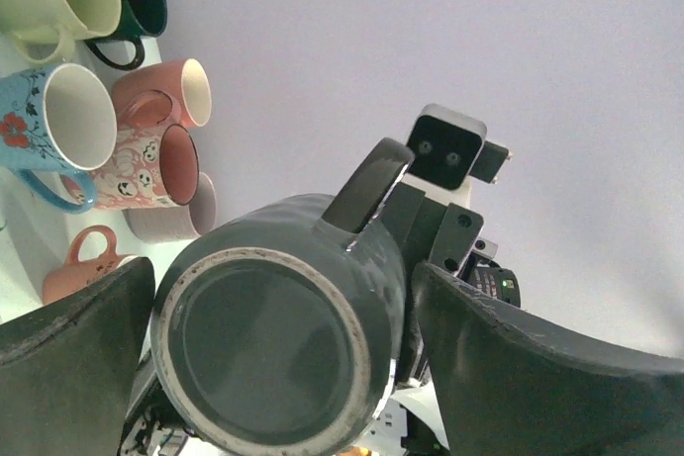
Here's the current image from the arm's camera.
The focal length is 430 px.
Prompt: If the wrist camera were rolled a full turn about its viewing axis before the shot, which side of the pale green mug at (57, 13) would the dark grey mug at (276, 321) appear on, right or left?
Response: right

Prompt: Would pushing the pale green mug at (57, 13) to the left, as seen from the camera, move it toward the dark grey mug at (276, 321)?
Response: no

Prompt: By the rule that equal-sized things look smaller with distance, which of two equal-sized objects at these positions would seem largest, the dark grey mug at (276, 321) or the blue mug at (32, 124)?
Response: the dark grey mug

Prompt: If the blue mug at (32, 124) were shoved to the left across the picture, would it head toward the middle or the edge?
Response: the edge

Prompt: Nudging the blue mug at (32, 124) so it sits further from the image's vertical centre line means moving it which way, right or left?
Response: left

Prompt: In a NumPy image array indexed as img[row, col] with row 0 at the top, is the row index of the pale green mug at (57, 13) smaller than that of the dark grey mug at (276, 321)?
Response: yes

